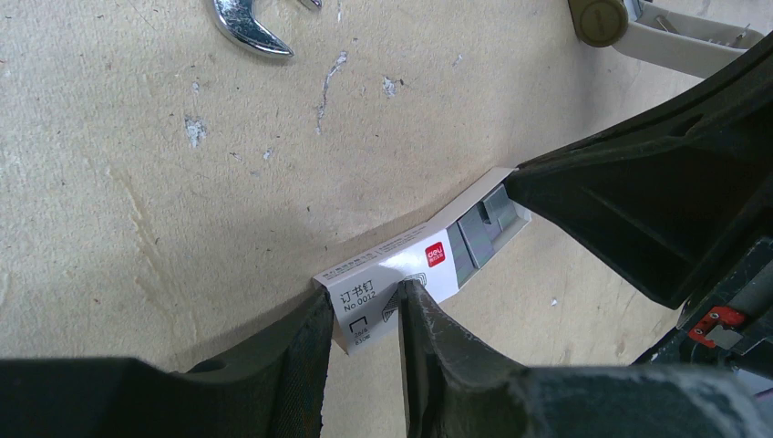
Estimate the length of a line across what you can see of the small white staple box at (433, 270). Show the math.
Physical span ≈ 3.3 cm
Endpoints: (409, 229), (449, 297)
Span in pixels = √((449 − 409)² + (297 − 229)²) = 79 px
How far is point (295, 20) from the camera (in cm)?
12.7
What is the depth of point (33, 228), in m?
0.101
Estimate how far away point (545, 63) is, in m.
0.195
